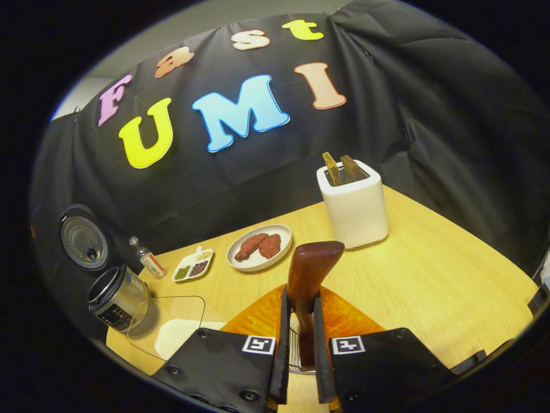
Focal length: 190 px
Operator: What is the depth value of the counter seen at 437,275?
Robot: 0.201 meters
Operator: What's the 3D distance the counter seen at 437,275 to the wooden spoon seen at 310,275?
Robot: 0.288 meters
Operator: What depth would a depth sensor at the camera report for the white toaster seen at 354,206?
Robot: 0.317 meters
